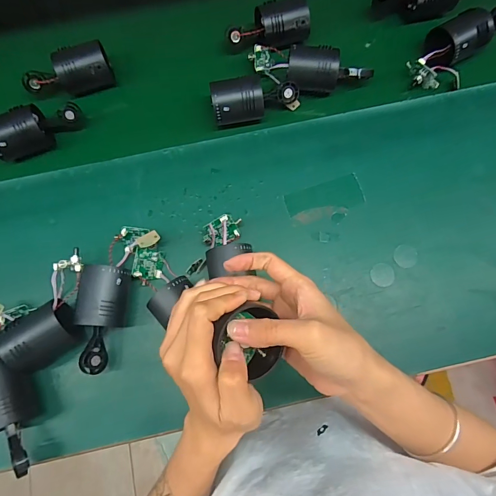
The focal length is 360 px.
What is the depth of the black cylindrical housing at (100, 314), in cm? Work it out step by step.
Endpoints: (108, 265), (90, 375)
Physical size ≈ 12.4 cm
Size in the image = √((108 - 90)² + (375 - 265)²) = 111 px
Depth = focal length · physical size / size in the image = 360 · 12.4 / 111 = 40.2 cm
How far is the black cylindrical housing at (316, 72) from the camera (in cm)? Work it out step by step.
Endpoints: (287, 69), (339, 69)
Physical size ≈ 7.0 cm
Size in the image = 339 - 287 = 52 px
Depth = focal length · physical size / size in the image = 360 · 7.0 / 52 = 48.5 cm
